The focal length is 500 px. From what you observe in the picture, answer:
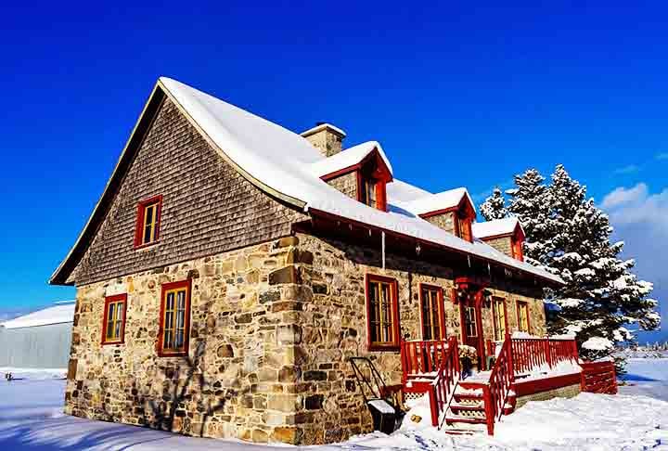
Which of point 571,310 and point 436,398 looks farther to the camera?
point 571,310

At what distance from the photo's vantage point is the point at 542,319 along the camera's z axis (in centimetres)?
1938

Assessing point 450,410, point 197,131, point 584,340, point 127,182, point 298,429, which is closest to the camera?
point 298,429

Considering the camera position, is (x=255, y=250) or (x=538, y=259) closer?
(x=255, y=250)

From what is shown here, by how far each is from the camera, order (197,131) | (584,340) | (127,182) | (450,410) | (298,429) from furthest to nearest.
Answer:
(584,340) → (127,182) → (197,131) → (450,410) → (298,429)

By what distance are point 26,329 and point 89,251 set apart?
27.2 meters

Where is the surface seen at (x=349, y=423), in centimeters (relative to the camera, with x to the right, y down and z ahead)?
(30, 385, 980)

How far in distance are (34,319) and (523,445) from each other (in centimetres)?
3699

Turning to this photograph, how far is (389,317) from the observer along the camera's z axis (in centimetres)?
1155

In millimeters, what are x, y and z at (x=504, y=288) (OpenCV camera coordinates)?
(5708, 2100, 16906)

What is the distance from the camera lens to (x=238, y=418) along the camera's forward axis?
9.66m

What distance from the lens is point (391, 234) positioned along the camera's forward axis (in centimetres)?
1059

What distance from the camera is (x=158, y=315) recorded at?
12.2 metres

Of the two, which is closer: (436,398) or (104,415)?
(436,398)

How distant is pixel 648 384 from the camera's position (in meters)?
28.3

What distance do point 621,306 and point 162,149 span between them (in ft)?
78.1

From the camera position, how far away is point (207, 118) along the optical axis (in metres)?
12.2

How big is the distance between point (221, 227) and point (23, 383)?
66.9ft

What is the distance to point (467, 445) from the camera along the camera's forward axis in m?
8.65

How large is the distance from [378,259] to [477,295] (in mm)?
4689

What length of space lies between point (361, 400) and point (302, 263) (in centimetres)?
310

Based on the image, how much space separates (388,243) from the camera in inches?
459

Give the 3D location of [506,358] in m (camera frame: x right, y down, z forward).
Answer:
(3.75, 2.90, 11.00)
